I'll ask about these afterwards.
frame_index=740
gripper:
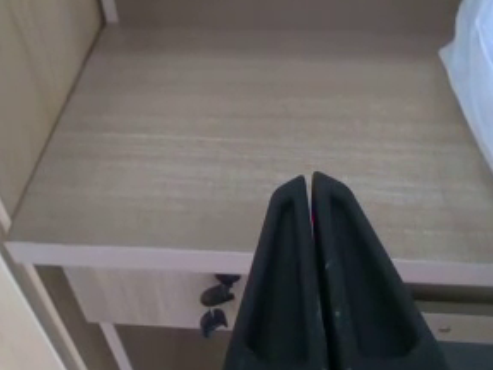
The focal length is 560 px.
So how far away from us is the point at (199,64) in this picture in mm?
About 592 mm

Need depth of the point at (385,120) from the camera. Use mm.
About 530 mm

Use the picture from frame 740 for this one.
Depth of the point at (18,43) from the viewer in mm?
About 451 mm

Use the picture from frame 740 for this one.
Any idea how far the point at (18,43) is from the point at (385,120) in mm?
About 323 mm

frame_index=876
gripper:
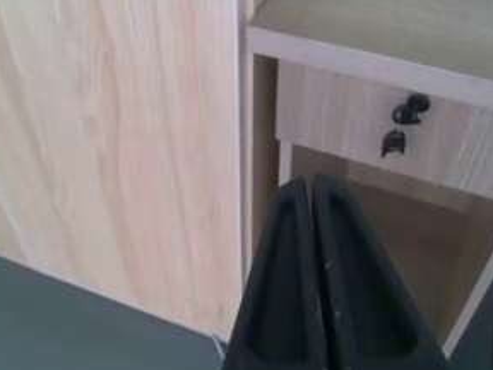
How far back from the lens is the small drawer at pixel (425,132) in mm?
About 552 mm

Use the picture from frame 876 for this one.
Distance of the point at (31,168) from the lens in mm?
About 829 mm

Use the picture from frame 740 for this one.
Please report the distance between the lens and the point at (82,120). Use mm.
About 531 mm

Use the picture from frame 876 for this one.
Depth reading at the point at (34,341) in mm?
About 1068 mm

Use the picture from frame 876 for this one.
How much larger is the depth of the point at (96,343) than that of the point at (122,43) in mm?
About 461 mm

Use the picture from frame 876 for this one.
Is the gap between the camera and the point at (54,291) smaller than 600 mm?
No

